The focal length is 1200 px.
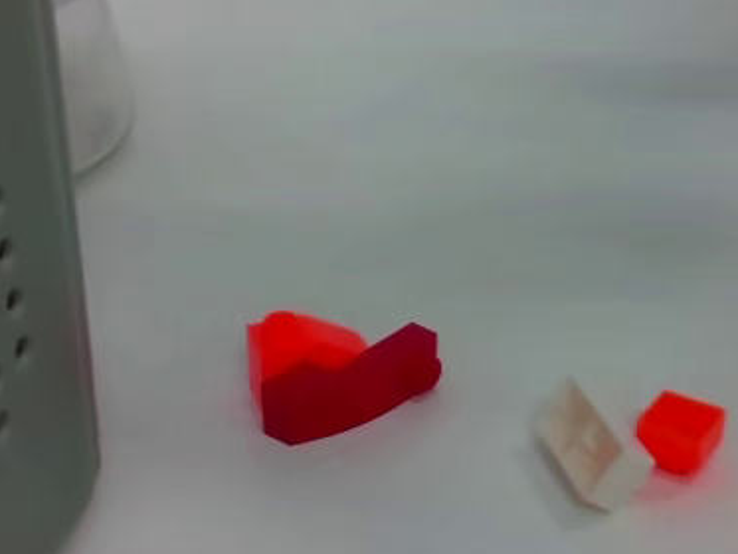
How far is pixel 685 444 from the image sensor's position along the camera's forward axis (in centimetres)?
27.6

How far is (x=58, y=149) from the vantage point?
0.230 m

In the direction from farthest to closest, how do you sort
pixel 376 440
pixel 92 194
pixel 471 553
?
pixel 92 194 > pixel 376 440 > pixel 471 553

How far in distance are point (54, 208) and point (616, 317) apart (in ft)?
0.585

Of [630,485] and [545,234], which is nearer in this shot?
[630,485]

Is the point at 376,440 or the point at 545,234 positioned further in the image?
the point at 545,234

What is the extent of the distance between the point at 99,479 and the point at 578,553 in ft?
0.371

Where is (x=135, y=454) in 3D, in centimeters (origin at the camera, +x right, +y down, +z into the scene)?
(-5.7, 4.4, 29.6)

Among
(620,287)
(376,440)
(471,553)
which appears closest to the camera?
(471,553)

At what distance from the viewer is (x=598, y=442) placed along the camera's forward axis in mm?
275

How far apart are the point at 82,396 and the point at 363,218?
0.176m

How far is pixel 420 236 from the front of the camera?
39.8 centimetres

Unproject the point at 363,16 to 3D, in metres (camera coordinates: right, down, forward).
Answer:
(-0.003, -0.135, 0.625)

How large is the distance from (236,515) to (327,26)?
0.382 meters

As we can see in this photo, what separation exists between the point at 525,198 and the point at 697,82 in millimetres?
141

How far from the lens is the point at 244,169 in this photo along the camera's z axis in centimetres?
45.4

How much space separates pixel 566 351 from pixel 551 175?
4.77 inches

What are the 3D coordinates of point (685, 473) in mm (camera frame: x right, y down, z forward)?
(73, 46, 280)

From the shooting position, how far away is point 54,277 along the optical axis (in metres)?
0.232

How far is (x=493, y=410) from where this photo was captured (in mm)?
308

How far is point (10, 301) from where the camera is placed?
223mm

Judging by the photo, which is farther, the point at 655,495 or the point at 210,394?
the point at 210,394

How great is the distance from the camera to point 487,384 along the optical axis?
0.319 metres
